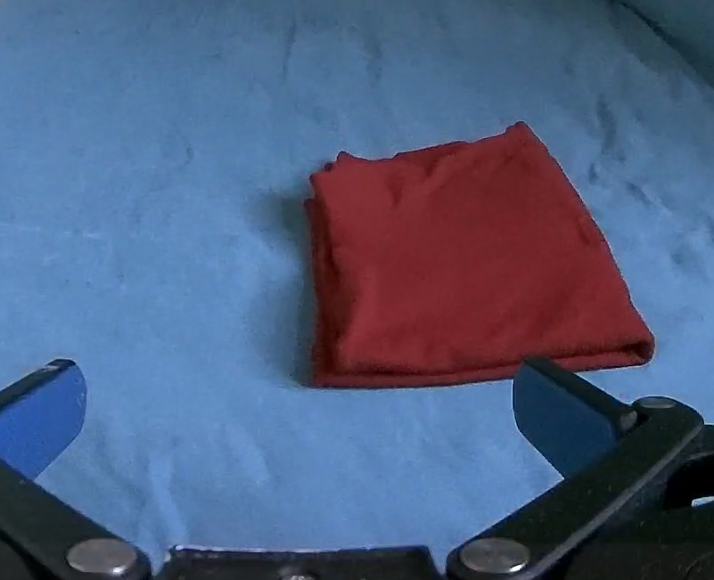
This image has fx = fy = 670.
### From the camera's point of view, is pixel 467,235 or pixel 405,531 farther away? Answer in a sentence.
Pixel 467,235 is more distant.

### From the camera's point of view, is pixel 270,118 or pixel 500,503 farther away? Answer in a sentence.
Pixel 270,118 is more distant.

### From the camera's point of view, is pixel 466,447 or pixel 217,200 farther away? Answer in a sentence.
Pixel 217,200 is more distant.

